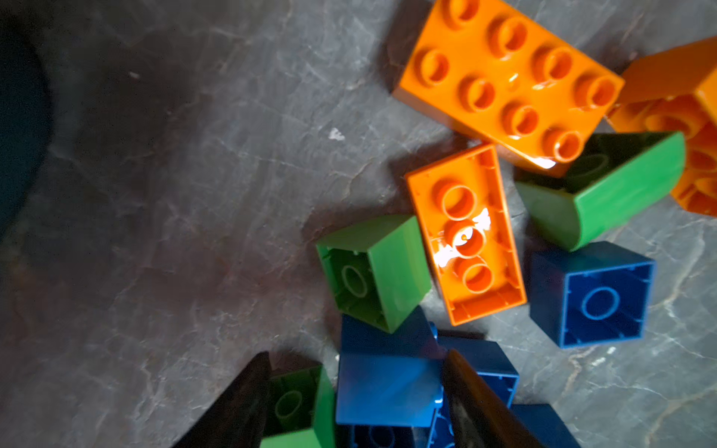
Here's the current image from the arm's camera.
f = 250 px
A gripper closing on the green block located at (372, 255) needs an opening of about 41 mm.
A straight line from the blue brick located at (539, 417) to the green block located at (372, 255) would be 135 mm long.
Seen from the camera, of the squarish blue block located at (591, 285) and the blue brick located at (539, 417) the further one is the blue brick.
